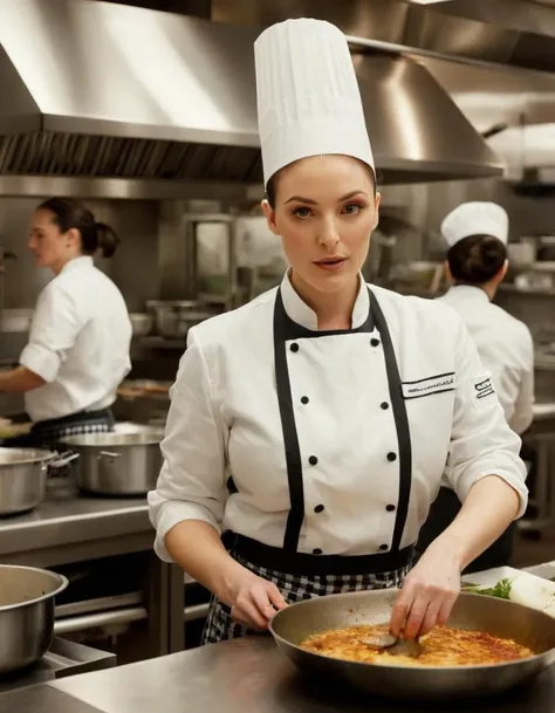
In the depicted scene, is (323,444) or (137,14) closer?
(323,444)

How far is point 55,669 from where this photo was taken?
6.40 ft

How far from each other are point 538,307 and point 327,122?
4.07 meters

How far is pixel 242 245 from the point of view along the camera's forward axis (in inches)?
207

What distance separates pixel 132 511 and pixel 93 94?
3.93 ft

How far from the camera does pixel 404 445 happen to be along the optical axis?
1.88 metres

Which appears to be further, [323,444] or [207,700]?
[323,444]

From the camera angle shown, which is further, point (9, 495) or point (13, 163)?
point (13, 163)

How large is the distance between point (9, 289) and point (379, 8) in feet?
6.57

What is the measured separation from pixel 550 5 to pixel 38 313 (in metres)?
3.03

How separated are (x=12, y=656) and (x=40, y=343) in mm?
2054

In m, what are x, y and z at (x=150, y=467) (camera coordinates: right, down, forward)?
(-0.38, 0.34, 3.42)

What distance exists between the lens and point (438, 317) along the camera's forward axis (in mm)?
1979

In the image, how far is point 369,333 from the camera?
1941mm

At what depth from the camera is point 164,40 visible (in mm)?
3600

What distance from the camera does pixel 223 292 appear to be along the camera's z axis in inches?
208

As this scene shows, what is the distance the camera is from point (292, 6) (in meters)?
4.57

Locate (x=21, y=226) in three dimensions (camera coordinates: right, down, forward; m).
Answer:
(-1.10, -0.56, 4.85)

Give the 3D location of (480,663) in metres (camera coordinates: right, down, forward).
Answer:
(0.27, 0.41, 1.53)

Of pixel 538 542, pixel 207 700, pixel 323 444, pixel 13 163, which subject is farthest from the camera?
pixel 538 542

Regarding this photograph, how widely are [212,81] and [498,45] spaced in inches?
88.5

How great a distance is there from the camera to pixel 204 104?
3.51 metres

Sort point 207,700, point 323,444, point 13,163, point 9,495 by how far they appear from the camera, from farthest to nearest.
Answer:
1. point 13,163
2. point 9,495
3. point 323,444
4. point 207,700
